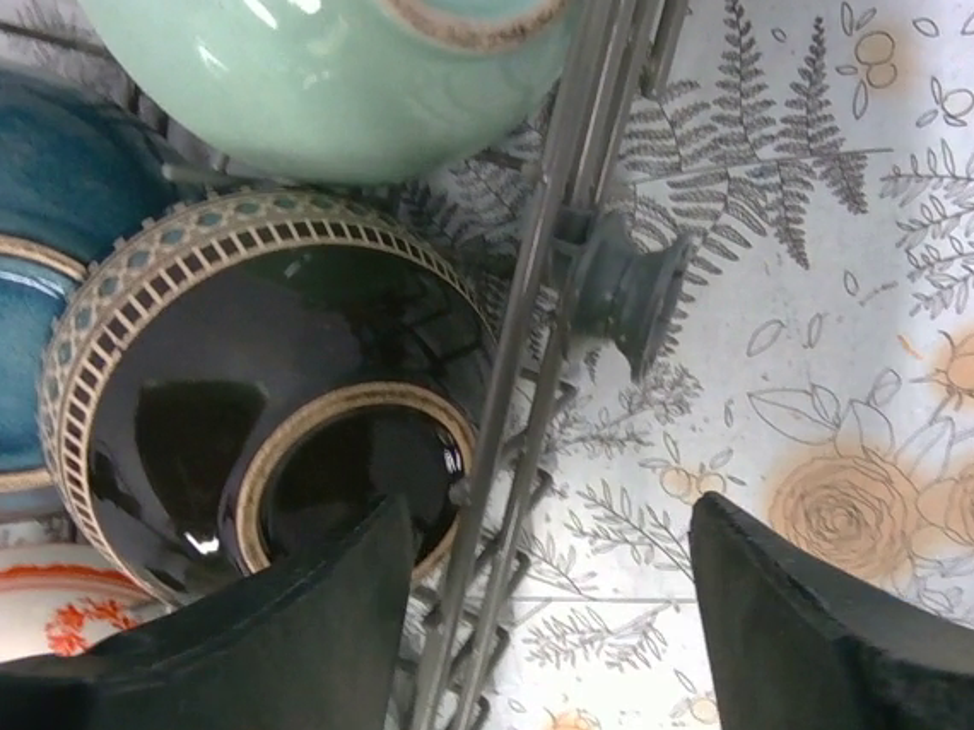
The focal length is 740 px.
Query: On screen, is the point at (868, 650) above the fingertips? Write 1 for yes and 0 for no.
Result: 0
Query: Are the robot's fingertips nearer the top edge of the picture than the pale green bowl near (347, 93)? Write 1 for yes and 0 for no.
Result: 0
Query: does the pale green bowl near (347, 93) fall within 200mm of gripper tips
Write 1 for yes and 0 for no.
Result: 1
